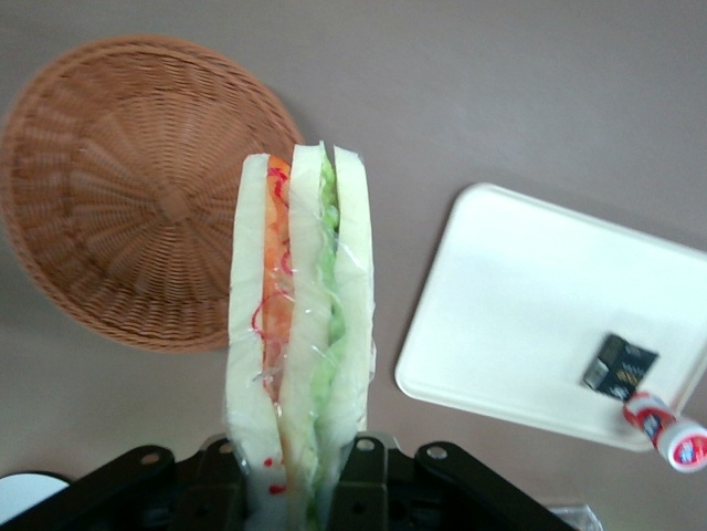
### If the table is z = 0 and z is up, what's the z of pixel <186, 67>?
About 4.0 cm.

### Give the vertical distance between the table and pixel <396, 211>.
About 0.0 cm.

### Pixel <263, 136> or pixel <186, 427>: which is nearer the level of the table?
Pixel <186, 427>.

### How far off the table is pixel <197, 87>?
About 2.1 cm.

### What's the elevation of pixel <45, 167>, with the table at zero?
About 2.8 cm.

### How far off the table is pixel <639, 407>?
About 1.7 cm.

